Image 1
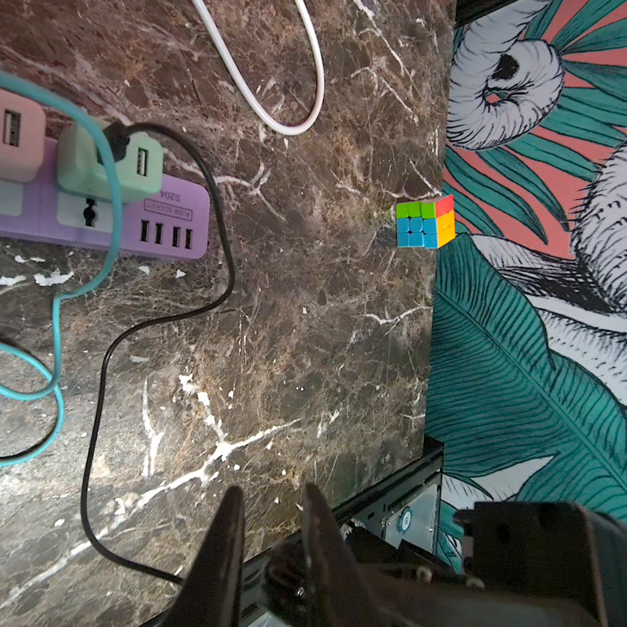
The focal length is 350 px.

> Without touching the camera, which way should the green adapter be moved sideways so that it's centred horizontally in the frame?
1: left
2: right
2
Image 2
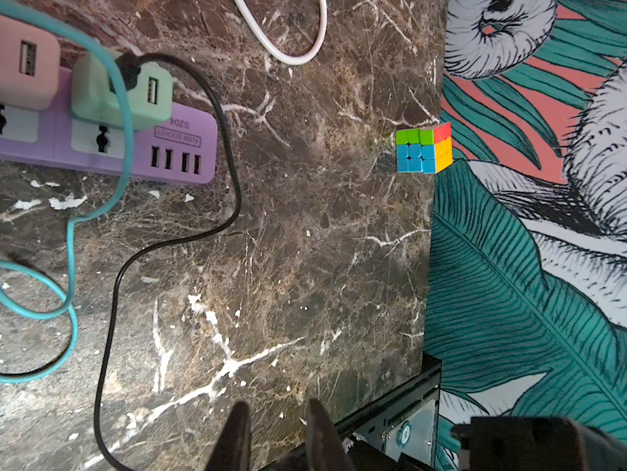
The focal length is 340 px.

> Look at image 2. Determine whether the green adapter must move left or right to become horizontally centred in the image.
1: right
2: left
1
